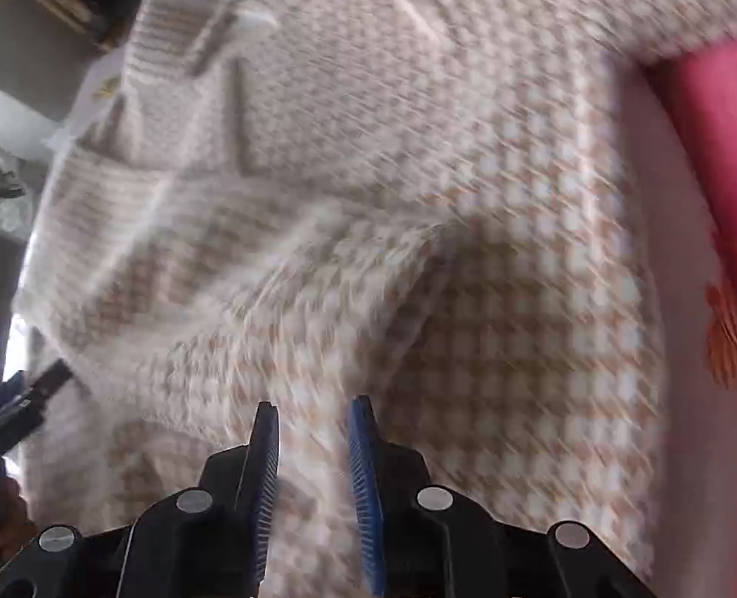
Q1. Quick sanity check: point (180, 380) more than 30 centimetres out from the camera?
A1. no

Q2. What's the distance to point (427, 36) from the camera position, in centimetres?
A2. 21.3 centimetres

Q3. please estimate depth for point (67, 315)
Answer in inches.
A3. 10.6 inches

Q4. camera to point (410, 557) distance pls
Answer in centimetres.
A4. 6.8 centimetres

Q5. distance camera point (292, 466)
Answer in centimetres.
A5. 16.3 centimetres

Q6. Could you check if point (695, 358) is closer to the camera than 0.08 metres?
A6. no

